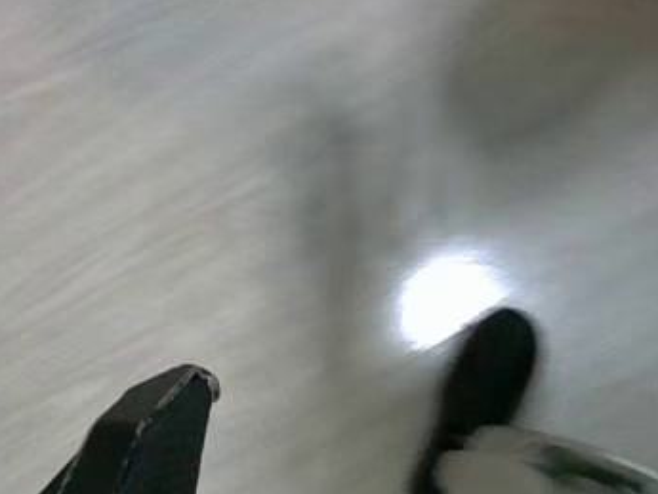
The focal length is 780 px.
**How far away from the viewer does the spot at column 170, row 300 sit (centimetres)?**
About 75.3 centimetres.

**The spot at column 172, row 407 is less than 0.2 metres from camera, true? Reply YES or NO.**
YES

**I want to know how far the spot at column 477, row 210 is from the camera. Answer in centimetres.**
I'd say 71.9 centimetres.

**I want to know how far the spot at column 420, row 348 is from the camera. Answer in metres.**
About 0.714 metres.

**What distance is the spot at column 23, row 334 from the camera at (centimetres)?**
The spot at column 23, row 334 sits about 77.6 centimetres away.

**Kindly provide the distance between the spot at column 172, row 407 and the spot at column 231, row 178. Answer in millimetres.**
About 660 millimetres.

